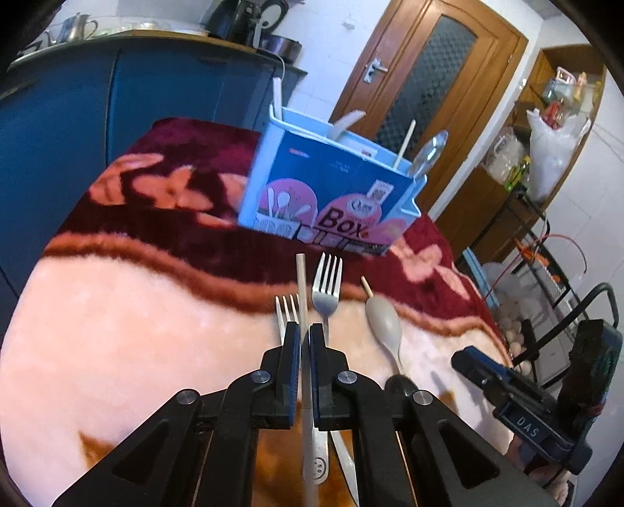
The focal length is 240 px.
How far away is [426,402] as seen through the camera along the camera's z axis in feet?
0.207

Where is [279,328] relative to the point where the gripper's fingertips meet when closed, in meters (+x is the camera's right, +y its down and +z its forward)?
(-0.019, 0.009, 0.035)

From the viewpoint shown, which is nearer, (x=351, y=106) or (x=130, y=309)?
(x=130, y=309)

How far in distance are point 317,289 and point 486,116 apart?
163.7 cm

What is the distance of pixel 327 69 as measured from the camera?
111.4cm

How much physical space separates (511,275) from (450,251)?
0.350 metres

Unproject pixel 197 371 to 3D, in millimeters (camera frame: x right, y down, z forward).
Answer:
(-66, 63, 124)

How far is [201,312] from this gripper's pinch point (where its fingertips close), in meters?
0.075

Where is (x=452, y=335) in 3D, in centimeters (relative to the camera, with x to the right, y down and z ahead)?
(17.0, 8.1, 23.5)

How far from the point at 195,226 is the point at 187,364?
12.7cm

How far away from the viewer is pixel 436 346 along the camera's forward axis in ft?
0.700

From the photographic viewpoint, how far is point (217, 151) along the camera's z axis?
323mm

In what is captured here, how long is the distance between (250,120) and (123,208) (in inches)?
42.70

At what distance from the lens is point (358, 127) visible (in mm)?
1287

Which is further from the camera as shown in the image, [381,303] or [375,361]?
[381,303]

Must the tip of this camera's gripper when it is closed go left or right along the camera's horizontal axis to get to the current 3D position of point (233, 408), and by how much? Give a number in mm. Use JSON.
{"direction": "left", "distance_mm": 22}

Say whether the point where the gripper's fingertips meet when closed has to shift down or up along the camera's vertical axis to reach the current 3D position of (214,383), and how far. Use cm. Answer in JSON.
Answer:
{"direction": "down", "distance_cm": 3.5}

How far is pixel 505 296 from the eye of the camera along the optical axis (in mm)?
506

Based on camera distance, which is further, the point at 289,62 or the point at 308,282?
the point at 289,62

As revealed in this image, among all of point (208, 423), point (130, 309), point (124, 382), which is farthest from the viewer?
point (130, 309)

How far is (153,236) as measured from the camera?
17.5 centimetres

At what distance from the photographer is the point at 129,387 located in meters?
0.098

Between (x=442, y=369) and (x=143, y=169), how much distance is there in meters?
0.405

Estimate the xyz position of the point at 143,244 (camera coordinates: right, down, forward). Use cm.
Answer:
(-13.5, -1.8, 16.5)

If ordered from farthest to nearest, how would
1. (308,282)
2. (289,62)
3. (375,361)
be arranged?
(289,62) → (308,282) → (375,361)

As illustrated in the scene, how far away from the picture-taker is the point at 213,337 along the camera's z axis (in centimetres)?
14.3

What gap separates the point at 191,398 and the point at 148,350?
8.1cm
